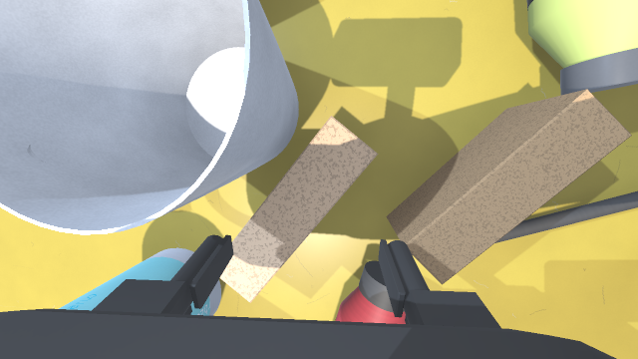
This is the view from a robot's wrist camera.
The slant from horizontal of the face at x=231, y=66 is 0 deg.
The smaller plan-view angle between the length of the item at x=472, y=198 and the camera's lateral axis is 45 deg.
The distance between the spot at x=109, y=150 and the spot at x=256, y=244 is 8.1 centimeters.
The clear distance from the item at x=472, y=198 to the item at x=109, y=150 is 7.6 centimeters.
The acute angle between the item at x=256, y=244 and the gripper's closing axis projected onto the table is 52 deg.
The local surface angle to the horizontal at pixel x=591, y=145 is 0 deg.
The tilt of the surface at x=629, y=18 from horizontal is 39 deg.
